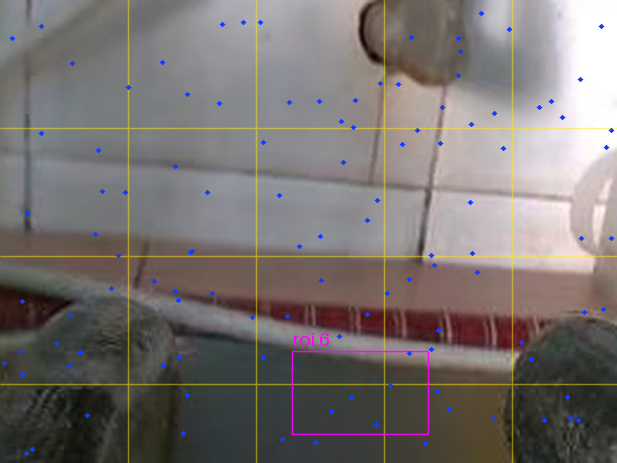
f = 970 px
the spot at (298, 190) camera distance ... 0.459 m.
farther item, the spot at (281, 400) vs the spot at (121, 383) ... The spot at (281, 400).
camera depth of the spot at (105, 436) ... 0.069 m.
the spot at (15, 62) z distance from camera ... 0.426 m.
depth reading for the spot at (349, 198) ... 0.463 m.
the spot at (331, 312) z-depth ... 0.404 m.
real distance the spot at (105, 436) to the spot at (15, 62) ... 0.386 m.
